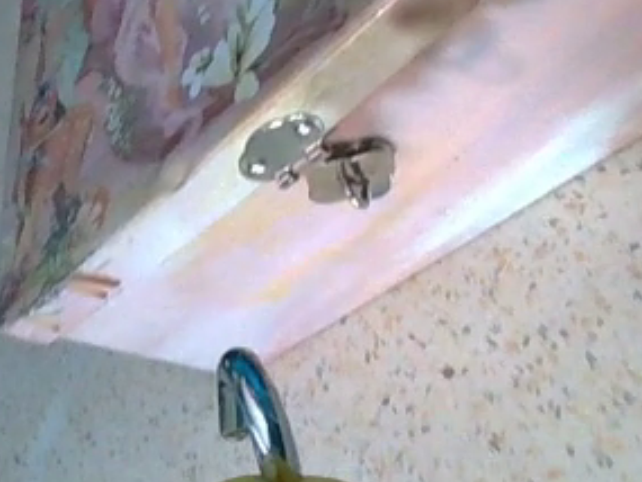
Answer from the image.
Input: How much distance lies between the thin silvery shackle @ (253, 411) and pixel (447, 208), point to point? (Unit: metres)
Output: 0.138
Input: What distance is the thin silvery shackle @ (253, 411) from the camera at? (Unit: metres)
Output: 0.096
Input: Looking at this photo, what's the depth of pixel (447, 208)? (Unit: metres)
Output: 0.225
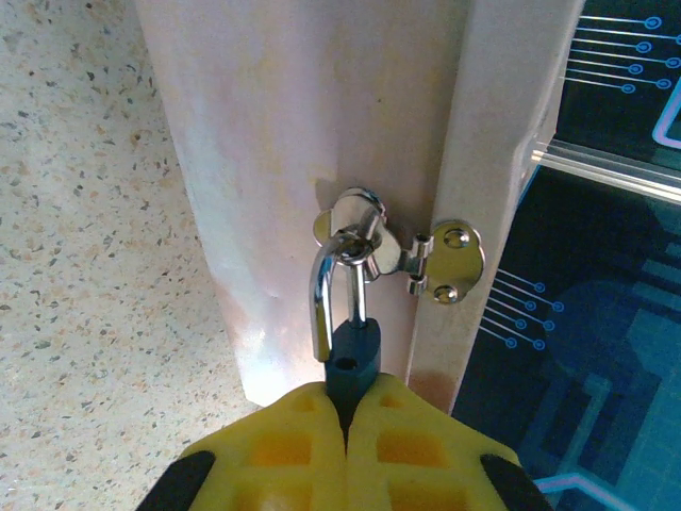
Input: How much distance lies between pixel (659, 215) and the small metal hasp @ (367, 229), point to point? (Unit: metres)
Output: 0.818
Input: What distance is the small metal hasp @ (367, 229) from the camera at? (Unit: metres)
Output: 0.090
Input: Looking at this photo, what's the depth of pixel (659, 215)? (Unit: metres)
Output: 0.702
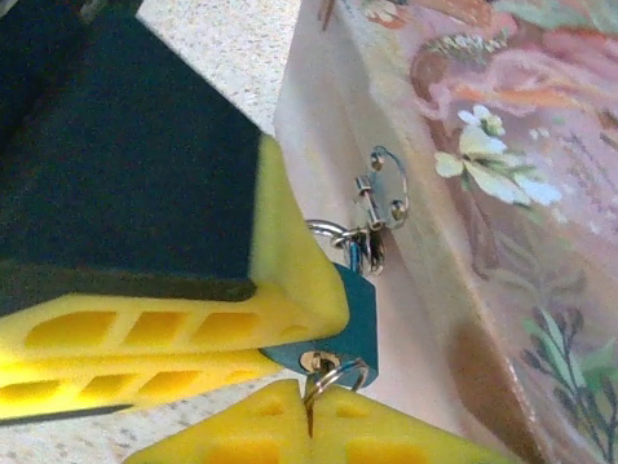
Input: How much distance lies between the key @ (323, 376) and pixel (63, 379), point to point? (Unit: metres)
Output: 0.044
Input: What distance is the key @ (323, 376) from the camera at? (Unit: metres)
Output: 0.095
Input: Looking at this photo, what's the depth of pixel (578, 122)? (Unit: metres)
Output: 0.148
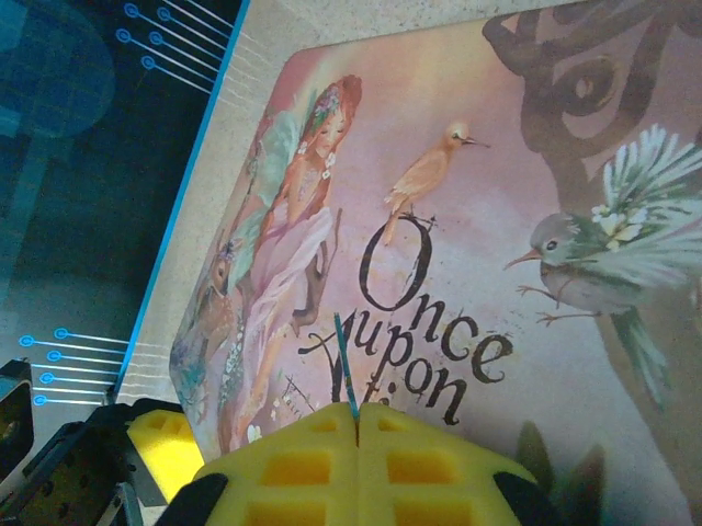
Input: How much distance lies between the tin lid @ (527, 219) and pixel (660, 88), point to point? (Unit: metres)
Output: 0.031
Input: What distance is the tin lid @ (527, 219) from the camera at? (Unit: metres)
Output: 0.088
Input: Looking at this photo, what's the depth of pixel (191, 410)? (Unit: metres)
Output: 0.195
